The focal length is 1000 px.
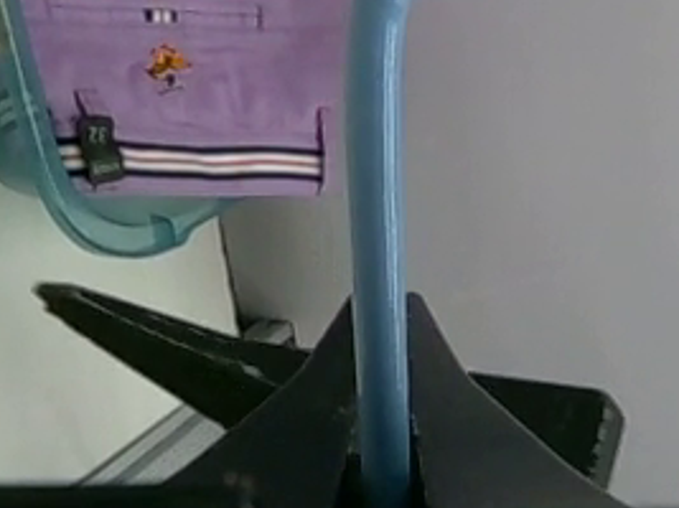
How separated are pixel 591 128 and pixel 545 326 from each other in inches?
5.64

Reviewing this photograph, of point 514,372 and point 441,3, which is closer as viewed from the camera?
point 441,3

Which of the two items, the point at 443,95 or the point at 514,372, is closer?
the point at 443,95

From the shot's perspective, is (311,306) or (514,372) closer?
(514,372)

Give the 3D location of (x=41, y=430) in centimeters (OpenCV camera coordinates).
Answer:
(-16.8, 9.9, 57.5)

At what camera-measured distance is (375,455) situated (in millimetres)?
88

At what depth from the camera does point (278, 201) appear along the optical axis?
2.440 ft

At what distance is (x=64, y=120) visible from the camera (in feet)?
1.587

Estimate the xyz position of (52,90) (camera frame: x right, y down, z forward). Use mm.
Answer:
(-140, -80, 485)

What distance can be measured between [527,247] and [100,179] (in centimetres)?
29.3

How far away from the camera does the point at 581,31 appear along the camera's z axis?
22.85 inches

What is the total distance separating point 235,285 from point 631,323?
31.6 centimetres

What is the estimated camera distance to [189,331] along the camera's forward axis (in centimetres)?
21.7

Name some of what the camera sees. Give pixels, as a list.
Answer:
- blue hanger (380, 85)

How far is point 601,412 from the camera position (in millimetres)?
211

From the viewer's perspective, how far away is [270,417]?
0.097 meters

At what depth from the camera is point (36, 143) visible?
1.469ft

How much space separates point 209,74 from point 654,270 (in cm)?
29.6
